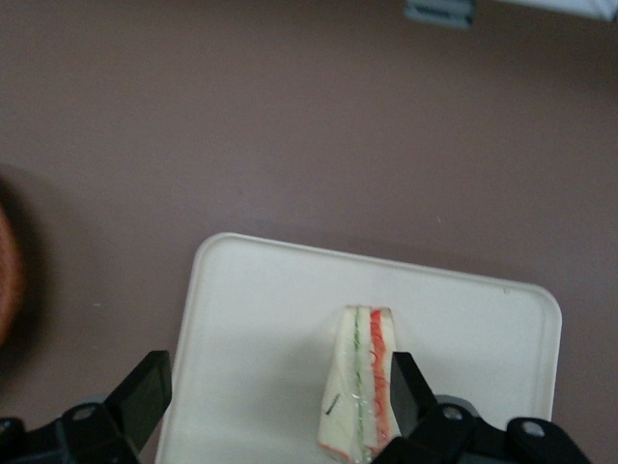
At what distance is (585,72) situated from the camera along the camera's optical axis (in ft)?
1.359

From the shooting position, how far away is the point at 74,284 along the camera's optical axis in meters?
0.386

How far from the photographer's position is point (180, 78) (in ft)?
1.345

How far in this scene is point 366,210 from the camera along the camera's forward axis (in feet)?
1.304

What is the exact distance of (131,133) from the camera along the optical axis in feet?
1.323

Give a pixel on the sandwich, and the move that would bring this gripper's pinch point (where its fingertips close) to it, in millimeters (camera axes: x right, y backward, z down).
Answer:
(362, 386), offset (60, -188, 88)

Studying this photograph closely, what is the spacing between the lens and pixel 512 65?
1.360 feet

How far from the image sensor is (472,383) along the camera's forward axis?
37.9 cm

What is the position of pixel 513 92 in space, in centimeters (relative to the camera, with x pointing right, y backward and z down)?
(22.3, -41.2, -16.0)

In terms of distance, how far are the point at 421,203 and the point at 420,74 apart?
144 millimetres

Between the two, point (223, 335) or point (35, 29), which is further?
point (35, 29)

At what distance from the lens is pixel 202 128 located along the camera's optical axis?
0.405 metres

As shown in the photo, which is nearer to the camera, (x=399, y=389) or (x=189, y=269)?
(x=399, y=389)

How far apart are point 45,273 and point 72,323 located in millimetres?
60

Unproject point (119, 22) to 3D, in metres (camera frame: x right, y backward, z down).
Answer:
(-0.214, -0.415, -0.239)

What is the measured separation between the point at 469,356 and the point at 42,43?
570 mm

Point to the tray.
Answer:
(262, 319)

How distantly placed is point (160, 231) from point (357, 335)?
23.1cm

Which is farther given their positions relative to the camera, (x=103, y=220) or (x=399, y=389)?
(x=103, y=220)
